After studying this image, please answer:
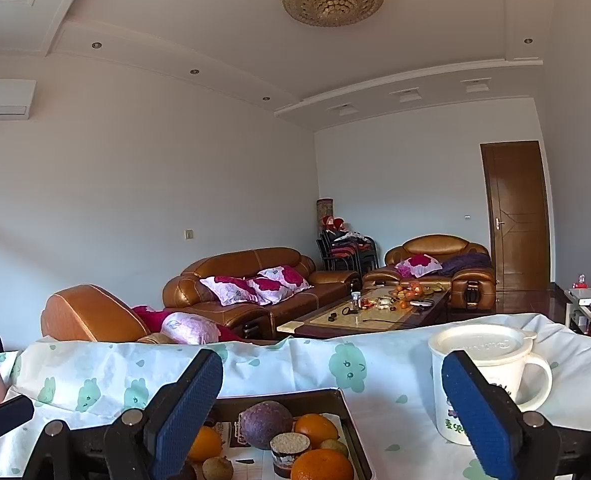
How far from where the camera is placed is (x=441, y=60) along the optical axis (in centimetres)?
289.0

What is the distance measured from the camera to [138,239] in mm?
2558

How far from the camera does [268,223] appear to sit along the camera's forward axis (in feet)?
13.259

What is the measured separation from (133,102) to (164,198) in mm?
1053

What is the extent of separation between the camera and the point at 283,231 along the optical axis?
13.982 ft

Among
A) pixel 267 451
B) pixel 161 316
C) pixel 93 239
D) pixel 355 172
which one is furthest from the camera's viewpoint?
pixel 355 172

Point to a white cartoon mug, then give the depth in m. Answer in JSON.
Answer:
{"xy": [503, 372], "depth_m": 0.185}

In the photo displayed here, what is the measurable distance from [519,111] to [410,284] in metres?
3.494

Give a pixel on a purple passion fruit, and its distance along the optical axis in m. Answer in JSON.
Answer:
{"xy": [266, 424], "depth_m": 0.238}

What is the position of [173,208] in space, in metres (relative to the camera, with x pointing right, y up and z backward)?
(-1.220, 0.333, -2.911)

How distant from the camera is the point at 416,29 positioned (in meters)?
2.356

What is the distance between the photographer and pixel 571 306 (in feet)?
4.927

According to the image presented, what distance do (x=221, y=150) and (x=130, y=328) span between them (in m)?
2.720

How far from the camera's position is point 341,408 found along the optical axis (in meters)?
0.272

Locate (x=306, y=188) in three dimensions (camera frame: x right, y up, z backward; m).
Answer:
(0.170, 0.821, -4.836)

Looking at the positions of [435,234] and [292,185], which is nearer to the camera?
[435,234]

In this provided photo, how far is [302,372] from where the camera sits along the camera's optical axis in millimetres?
345

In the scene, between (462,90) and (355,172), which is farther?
(355,172)

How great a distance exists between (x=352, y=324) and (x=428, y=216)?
3075 millimetres
